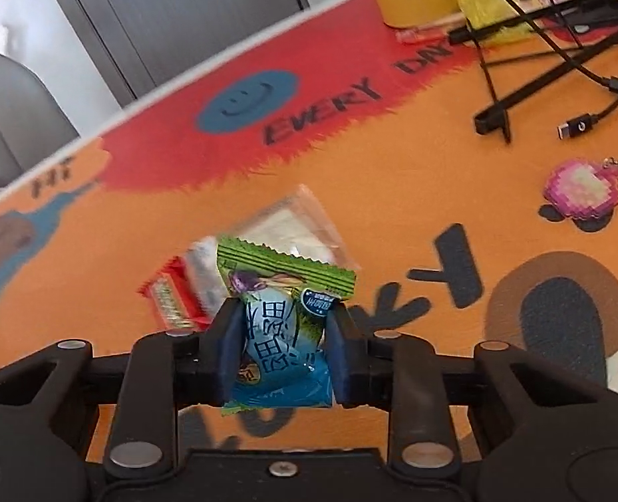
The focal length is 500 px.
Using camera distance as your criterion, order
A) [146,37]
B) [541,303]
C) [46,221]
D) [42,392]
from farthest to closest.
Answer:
[146,37], [46,221], [541,303], [42,392]

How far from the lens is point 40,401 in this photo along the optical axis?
68mm

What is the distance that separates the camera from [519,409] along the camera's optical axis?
0.070 metres

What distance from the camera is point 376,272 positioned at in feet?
0.801

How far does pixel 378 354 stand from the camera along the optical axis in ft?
0.335

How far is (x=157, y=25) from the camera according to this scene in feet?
5.506

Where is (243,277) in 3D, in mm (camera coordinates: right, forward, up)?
(-19, 146, -8)

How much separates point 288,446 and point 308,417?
15 mm

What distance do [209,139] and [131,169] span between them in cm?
7.6

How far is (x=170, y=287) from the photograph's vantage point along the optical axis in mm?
257

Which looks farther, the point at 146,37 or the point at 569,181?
the point at 146,37

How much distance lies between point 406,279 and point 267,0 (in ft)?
6.112

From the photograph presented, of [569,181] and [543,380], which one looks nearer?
[543,380]

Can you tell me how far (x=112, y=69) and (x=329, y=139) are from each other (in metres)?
1.687

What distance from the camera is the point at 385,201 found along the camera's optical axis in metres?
0.274

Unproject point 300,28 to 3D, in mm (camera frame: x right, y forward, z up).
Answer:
(-7, 483, 231)

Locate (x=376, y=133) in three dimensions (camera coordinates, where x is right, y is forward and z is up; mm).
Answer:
(45, 318, 77)

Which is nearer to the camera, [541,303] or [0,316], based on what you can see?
[541,303]

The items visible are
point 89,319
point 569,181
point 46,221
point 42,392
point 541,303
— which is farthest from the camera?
point 46,221

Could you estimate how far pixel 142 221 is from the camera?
344 mm

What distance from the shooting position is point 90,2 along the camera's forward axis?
152.0 cm
